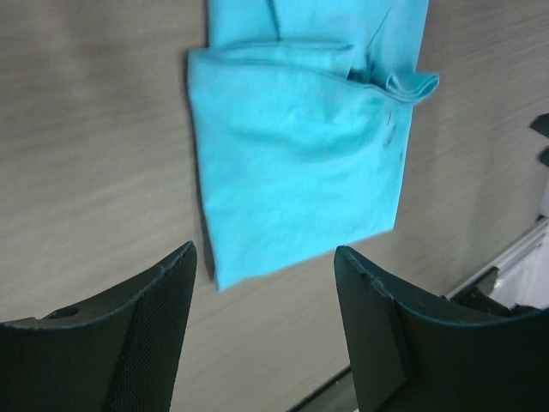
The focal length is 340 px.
The turquoise cloth near (305,87): nearer than 20 cm to the end effector's fingertips? Answer: Yes
